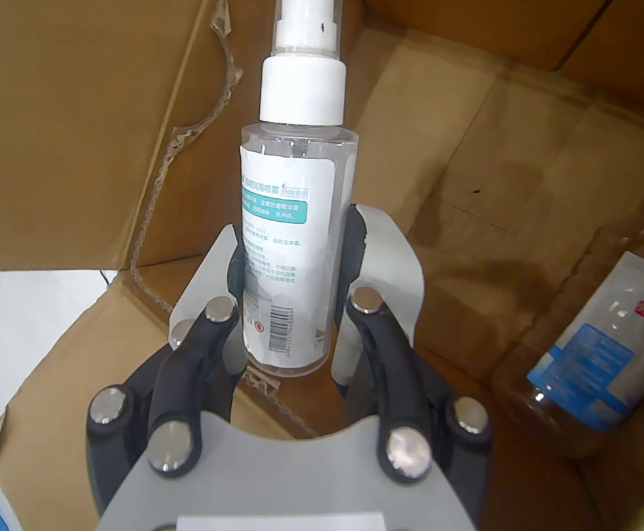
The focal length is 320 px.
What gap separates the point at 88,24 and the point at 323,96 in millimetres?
95

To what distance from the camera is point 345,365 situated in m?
0.090

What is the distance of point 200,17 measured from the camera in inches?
4.96

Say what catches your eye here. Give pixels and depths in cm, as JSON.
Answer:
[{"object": "box wall", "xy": [53, 62], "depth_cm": 9.5}, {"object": "spray bottle", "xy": [299, 159], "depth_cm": 8.6}]

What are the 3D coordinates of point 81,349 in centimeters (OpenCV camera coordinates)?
(-13.0, 4.6, 16.2)

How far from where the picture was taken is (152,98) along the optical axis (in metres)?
0.132

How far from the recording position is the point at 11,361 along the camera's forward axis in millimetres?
1690

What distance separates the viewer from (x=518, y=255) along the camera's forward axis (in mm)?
236

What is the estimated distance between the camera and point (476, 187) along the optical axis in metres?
0.237

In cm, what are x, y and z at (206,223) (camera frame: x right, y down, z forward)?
(-7.9, -2.7, 20.3)

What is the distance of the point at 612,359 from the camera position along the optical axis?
0.171 m

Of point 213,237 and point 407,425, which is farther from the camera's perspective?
point 213,237

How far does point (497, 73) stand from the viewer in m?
0.218

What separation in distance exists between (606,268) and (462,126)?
0.131m

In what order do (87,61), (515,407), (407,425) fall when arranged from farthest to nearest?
(515,407) → (87,61) → (407,425)

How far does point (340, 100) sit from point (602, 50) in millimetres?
180

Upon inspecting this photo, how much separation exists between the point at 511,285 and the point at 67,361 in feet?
0.951
